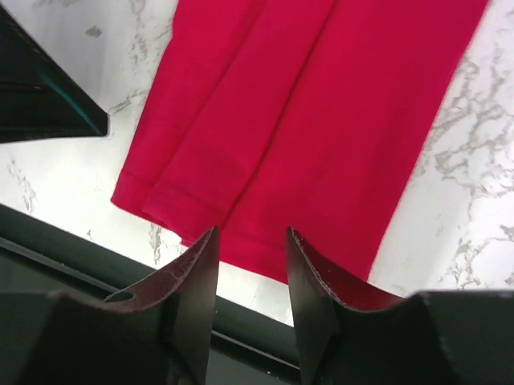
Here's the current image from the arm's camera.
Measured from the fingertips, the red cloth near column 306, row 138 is 3 in away.
